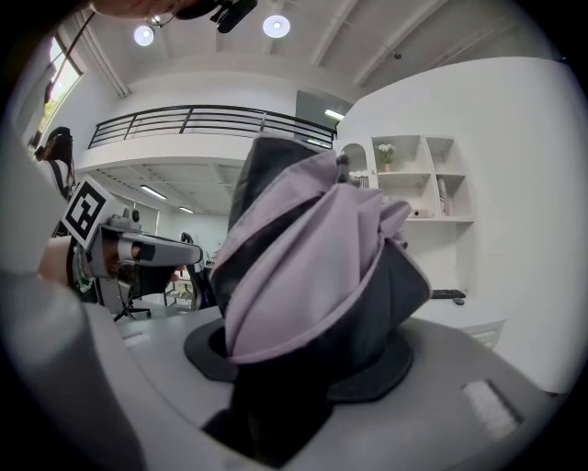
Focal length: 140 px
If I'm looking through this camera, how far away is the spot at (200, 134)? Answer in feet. about 5.6 feet
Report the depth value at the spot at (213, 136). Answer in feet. about 5.8 feet
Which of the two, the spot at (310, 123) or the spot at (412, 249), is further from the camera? the spot at (310, 123)
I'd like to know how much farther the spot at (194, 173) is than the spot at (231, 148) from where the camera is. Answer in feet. about 2.2 feet
